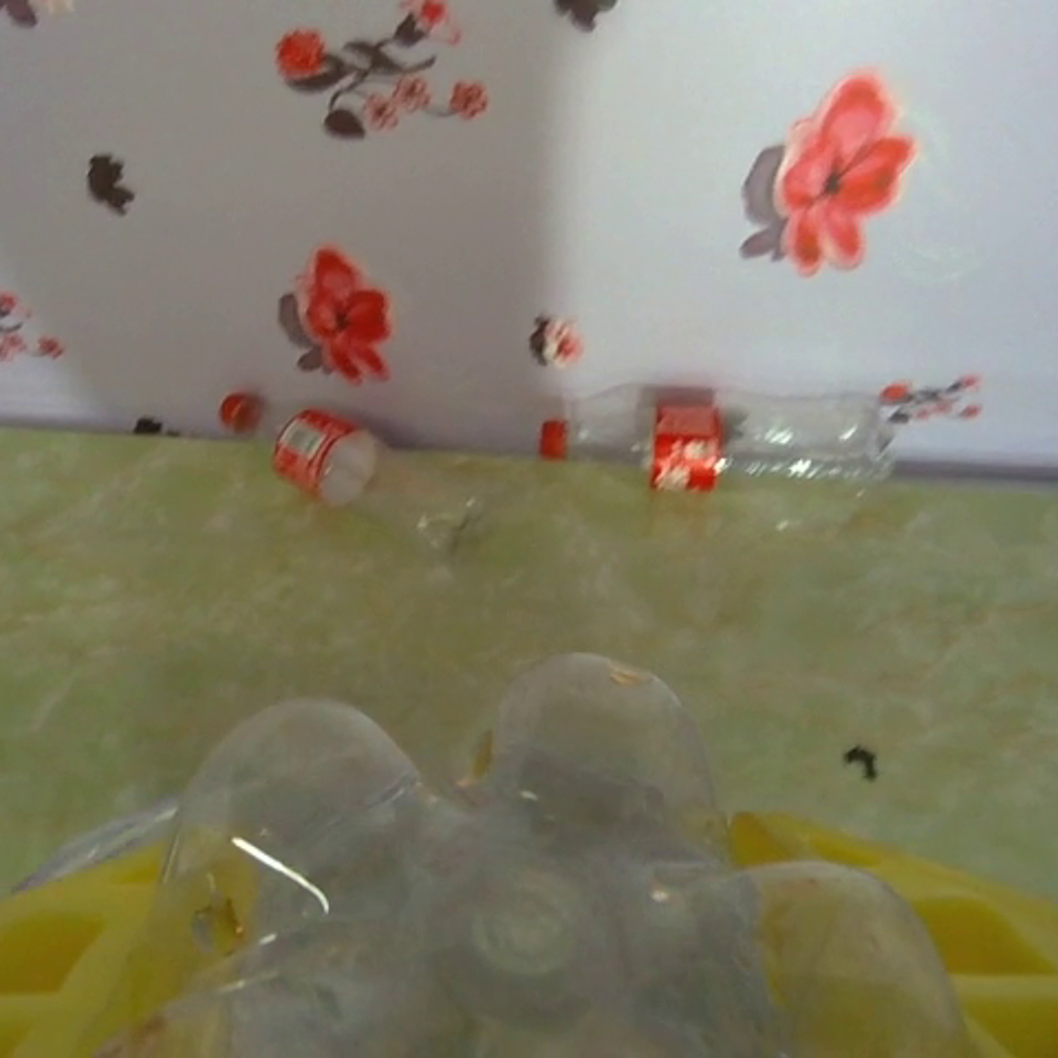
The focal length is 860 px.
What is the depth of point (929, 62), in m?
0.435
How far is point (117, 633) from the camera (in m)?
0.609
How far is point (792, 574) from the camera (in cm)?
58.5
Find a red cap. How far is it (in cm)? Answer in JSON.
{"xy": [554, 428], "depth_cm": 62.9}
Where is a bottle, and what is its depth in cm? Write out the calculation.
Position in the image: (693, 439)
Edges: (541, 435), (889, 446)
Span in pixels = √((889 - 541)² + (446 - 435)²) = 348 px
Actual span ≈ 24.6 cm
Depth = focal length · actual span / span in pixels = 860 · 24.6 / 348 = 60.8 cm
